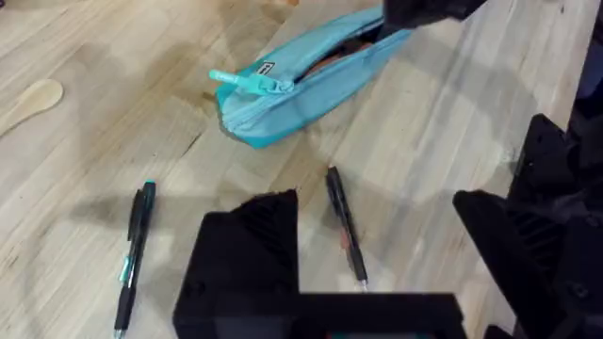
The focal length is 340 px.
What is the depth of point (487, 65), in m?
0.52
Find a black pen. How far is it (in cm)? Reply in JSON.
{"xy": [145, 194], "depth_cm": 31.4}
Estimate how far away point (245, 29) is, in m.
0.39
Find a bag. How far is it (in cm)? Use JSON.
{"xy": [285, 90], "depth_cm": 28.7}
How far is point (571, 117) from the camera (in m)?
0.60
